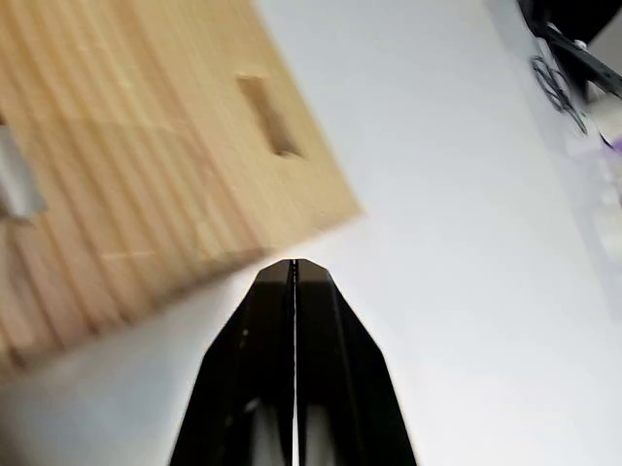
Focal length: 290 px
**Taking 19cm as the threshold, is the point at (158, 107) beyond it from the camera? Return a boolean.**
False

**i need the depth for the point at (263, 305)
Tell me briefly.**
7.1cm, roughly.

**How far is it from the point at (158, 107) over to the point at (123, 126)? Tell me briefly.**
My estimate is 1.5cm.

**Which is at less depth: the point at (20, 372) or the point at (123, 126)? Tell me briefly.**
It looks like the point at (20, 372) is nearer.

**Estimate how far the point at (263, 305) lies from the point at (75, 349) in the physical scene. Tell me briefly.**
Straight line: 5.4cm.

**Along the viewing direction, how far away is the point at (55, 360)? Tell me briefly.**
Depth: 7.7cm.

